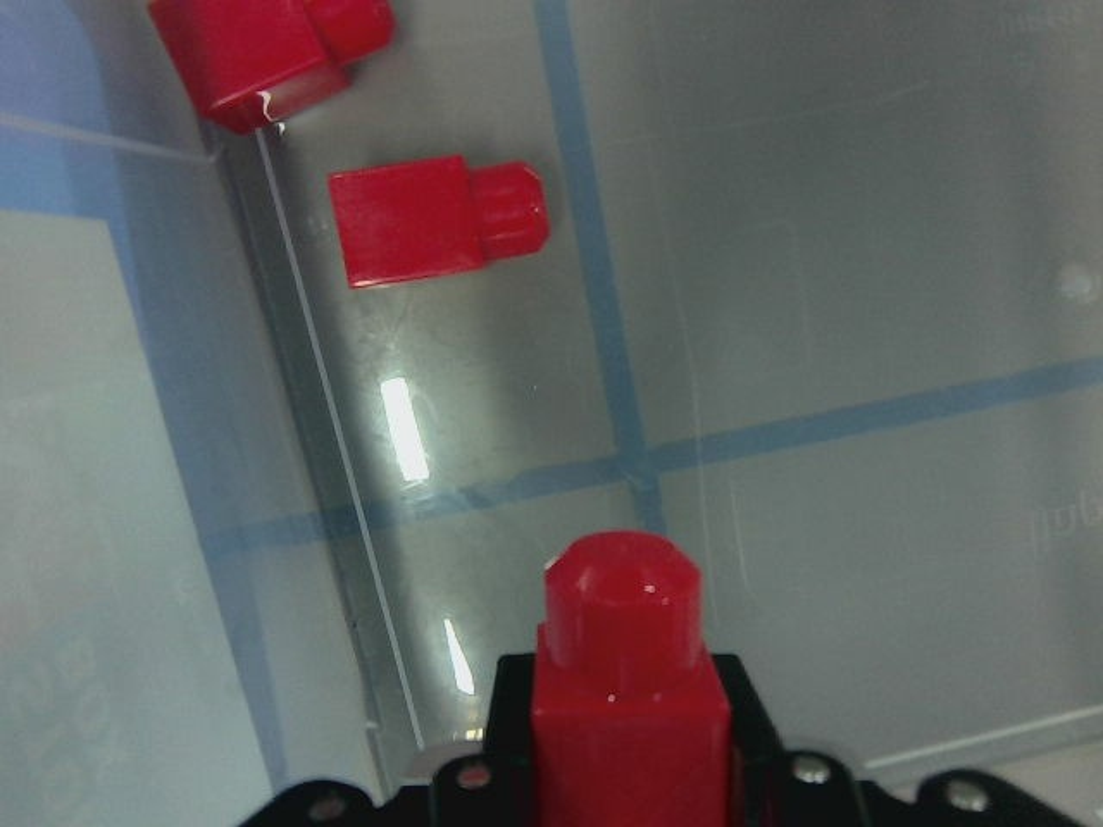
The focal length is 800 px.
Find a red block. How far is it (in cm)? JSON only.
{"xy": [435, 216], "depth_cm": 21.8}
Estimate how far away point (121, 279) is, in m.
0.18
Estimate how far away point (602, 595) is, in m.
0.12
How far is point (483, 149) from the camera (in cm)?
24.9
